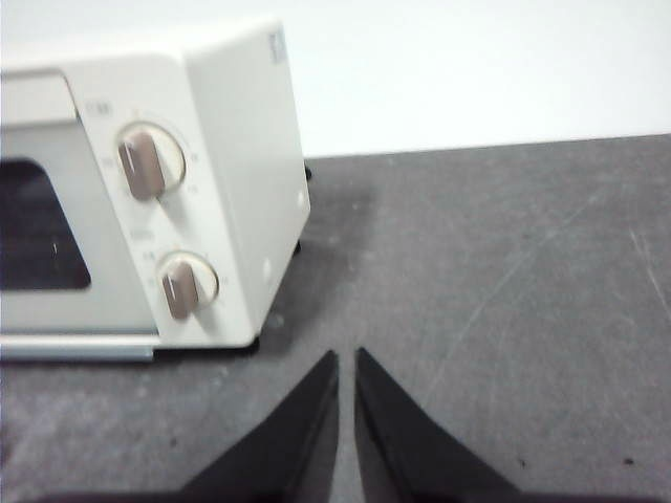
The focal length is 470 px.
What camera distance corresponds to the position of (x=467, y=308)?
364mm

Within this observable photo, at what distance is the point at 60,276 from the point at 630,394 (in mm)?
354

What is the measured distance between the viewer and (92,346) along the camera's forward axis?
1.048ft

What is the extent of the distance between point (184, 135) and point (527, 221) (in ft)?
1.191

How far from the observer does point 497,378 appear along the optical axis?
29.7 cm

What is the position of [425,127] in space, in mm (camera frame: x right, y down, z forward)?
(120, -182, 699)

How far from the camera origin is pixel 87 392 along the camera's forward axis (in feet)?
1.049

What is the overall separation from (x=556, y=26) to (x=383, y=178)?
0.298 metres

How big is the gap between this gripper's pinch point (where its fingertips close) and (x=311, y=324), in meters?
0.244

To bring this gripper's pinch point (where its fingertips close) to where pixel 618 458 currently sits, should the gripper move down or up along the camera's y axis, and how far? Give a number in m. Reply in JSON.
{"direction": "down", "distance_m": 0.077}

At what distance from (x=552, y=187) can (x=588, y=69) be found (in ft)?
0.693

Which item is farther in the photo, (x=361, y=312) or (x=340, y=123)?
(x=340, y=123)

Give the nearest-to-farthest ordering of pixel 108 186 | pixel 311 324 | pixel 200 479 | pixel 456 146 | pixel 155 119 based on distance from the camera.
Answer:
pixel 200 479 → pixel 155 119 → pixel 108 186 → pixel 311 324 → pixel 456 146

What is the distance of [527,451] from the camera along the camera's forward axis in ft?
0.823

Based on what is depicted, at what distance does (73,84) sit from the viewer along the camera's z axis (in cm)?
23.3

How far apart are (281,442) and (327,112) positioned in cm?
66.2

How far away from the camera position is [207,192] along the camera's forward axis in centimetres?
25.4

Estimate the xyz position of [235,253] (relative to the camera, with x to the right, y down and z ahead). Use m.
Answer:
(-0.063, 0.002, 0.275)

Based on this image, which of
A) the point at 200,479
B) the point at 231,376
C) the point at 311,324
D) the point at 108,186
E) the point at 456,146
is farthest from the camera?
the point at 456,146

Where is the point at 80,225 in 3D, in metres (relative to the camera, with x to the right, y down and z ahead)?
(-0.154, -0.014, 0.278)

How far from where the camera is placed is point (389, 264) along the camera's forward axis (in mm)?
433

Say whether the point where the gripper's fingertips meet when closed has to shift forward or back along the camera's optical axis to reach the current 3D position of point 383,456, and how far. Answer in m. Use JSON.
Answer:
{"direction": "back", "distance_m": 0.044}

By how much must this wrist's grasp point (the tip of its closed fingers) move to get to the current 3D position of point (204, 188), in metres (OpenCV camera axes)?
(-0.075, -0.063, 0.130)

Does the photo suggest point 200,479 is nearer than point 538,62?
Yes

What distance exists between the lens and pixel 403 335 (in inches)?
13.45

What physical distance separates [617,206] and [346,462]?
0.402 metres

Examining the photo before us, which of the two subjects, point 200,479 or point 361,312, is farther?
point 361,312
